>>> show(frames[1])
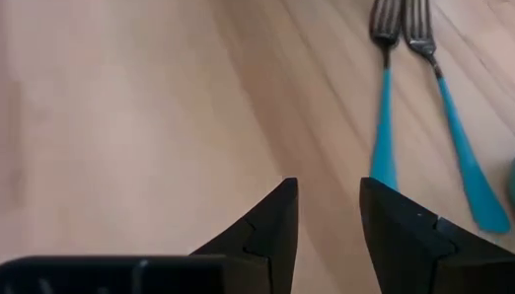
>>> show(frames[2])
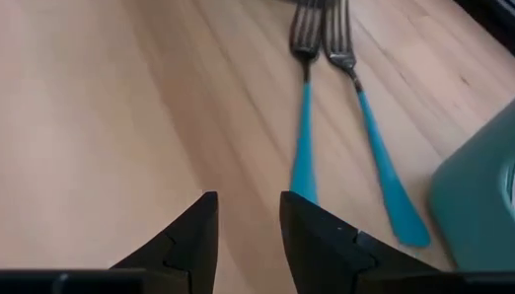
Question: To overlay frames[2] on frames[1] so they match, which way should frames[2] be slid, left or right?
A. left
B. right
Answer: B

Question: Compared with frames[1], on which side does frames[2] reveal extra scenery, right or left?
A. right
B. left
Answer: A

